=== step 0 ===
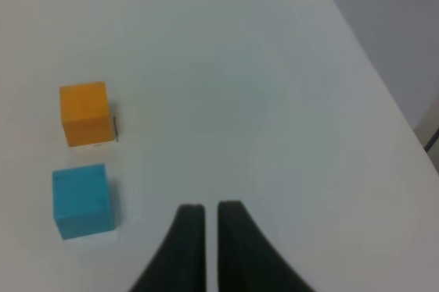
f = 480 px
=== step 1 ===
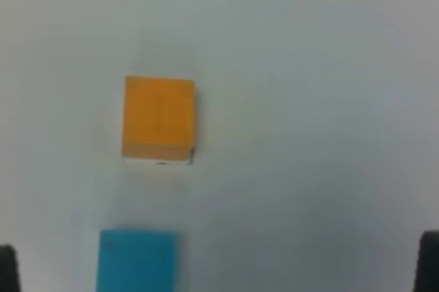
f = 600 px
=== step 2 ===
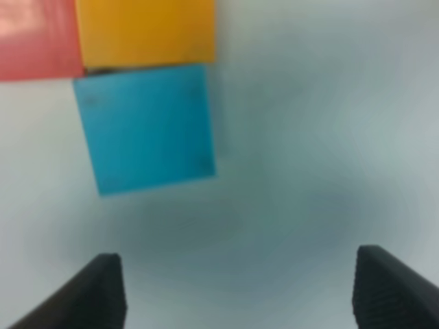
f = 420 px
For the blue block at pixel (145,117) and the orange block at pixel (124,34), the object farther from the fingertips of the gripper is the orange block.
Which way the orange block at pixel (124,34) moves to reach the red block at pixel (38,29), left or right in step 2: left.
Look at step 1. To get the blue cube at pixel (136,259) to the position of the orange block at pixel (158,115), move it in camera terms 10 mm right, 75 mm up and 24 mm forward.
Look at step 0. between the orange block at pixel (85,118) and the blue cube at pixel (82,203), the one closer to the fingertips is the blue cube.
